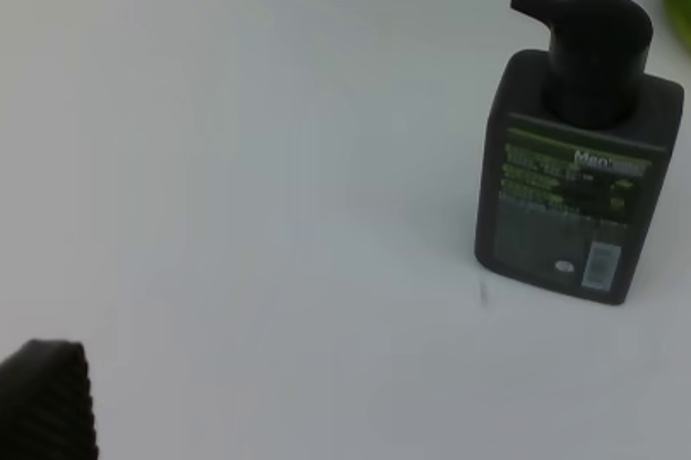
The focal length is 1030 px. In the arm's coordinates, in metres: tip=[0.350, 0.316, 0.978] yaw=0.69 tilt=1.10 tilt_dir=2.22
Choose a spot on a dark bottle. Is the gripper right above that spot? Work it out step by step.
Dark bottle: at (584, 129)
Going straight down, the gripper lands: below the picture
Offset right in the picture ≈ 0.073 m
Offset up in the picture ≈ 0.162 m
Picture right, in the arm's axes = (cos(yaw), sin(yaw)) = (cos(0.69), sin(0.69)) = (0.771, 0.637)
Picture up, in the arm's axes = (-sin(yaw), cos(yaw)) = (-0.637, 0.771)
Move = offset right × picture right + offset up × picture up = 0.073 × (0.771, 0.637) + 0.162 × (-0.637, 0.771) = (-0.047, 0.171) m
Target = tip + move = (0.350, 0.316) + (-0.047, 0.171) = (0.303, 0.487) m
Distance to move = √((-0.047)² + 0.171²) = 0.177 m
Lined up (within 0.02 m)? 0.177 ≥ 0.02, so no
